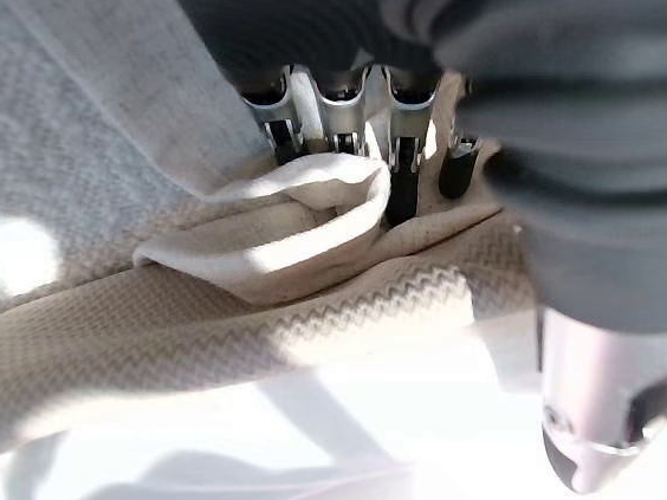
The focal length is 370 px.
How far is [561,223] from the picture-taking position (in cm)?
5.6

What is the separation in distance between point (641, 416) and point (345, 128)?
9.5 centimetres

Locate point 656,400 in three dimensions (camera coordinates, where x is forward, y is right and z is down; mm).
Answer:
(65, 62, 29)

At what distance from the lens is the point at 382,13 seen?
0.059m

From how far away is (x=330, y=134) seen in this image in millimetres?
107

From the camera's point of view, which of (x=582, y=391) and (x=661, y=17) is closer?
(x=661, y=17)

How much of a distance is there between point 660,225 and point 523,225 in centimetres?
1.9

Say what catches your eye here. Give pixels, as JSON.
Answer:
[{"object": "beige zigzag fabric", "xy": [204, 331]}]

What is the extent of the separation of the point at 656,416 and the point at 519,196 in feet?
0.177

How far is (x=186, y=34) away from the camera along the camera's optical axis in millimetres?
112

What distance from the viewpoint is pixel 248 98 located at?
0.314 ft

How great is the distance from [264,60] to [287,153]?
3.2 cm

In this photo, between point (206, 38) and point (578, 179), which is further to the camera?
point (206, 38)

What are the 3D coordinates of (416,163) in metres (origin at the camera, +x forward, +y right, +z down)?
(0.111, 0.025, -0.026)

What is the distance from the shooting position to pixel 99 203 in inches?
4.33

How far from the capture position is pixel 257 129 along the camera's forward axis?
0.115m

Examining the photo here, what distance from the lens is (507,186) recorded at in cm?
6.2
